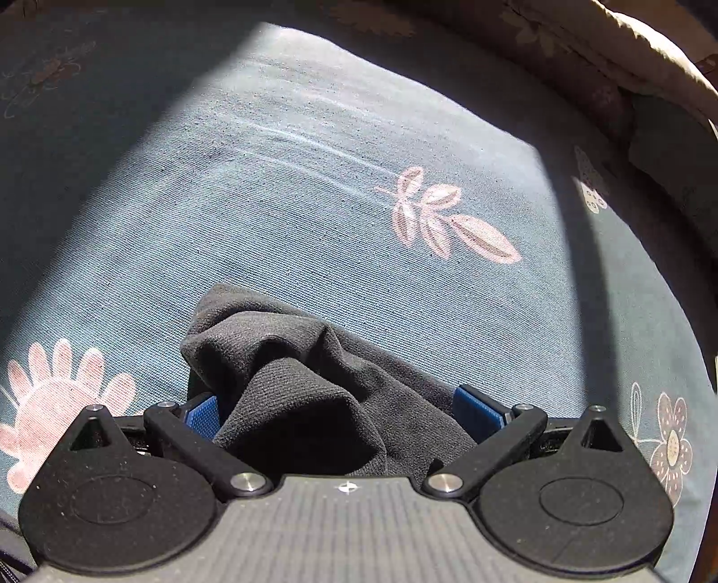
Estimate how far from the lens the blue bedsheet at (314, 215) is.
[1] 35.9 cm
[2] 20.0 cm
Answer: 2
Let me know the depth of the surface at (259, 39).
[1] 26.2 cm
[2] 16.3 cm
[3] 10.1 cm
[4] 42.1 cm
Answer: 1
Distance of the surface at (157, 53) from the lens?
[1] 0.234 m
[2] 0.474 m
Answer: 1
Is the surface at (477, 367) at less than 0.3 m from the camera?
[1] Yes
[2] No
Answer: 1
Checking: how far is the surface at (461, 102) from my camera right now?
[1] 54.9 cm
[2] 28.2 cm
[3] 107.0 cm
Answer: 2
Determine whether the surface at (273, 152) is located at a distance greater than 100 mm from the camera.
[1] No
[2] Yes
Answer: 2
